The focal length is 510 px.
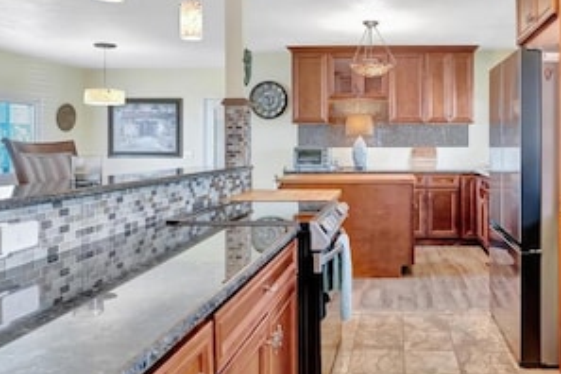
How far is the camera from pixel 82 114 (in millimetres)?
8587

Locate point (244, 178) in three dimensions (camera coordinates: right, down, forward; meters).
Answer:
(-0.20, -0.07, 3.39)

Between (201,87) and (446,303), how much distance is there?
5.49m

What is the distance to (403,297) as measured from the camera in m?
3.93

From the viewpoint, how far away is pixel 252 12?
4.55m

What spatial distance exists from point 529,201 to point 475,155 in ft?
12.5

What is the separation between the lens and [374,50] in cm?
583

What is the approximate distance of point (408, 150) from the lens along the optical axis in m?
6.32

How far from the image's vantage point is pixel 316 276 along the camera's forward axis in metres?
2.15

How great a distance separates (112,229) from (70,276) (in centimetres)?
50

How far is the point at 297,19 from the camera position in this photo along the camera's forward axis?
15.5 ft

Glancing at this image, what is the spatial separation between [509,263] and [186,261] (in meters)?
2.04

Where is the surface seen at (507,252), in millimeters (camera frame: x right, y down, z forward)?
(1347, 393, 2844)

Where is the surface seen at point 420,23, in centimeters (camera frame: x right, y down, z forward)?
(135, -159, 463)

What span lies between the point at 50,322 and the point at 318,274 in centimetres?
121

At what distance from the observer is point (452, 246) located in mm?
5602

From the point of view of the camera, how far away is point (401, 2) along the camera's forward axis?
156 inches

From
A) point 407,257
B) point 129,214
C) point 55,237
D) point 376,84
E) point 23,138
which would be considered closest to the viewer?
point 55,237

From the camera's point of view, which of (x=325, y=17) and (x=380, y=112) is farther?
(x=380, y=112)

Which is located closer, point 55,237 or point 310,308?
point 55,237

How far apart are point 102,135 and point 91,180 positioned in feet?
22.3

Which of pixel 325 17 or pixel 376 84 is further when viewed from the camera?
pixel 376 84

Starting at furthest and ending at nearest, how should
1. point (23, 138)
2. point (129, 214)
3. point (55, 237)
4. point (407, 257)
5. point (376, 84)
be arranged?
point (23, 138) > point (376, 84) > point (407, 257) > point (129, 214) > point (55, 237)
